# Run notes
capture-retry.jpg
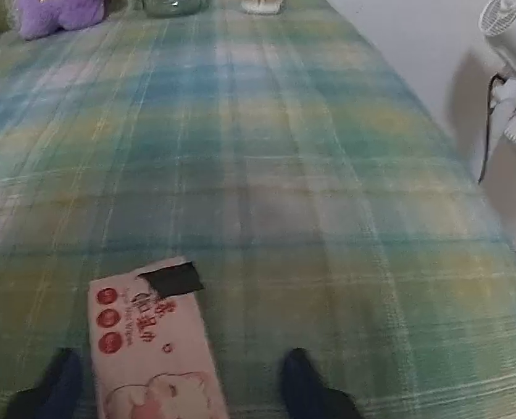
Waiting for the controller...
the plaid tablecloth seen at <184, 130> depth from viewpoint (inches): 8.7
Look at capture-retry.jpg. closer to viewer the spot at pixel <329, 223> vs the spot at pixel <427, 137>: spot at pixel <329, 223>
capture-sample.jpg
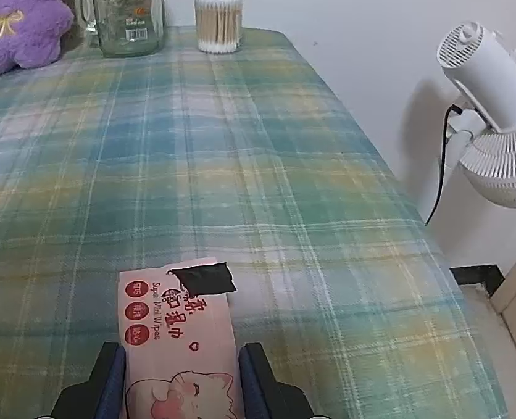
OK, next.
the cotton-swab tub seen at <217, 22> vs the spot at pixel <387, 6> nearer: cotton-swab tub seen at <217, 22>
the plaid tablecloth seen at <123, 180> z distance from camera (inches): 9.0
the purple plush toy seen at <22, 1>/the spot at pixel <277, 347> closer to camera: spot at pixel <277, 347>
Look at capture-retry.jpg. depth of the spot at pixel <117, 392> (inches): 4.0
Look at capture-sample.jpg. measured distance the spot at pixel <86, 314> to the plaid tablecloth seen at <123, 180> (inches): 4.0
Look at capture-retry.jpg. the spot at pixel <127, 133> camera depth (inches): 8.7
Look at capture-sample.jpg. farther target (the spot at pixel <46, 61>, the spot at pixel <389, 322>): spot at pixel <46, 61>
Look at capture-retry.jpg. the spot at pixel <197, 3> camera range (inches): 16.1
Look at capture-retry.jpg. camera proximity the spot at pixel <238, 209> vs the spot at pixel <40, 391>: spot at pixel <40, 391>
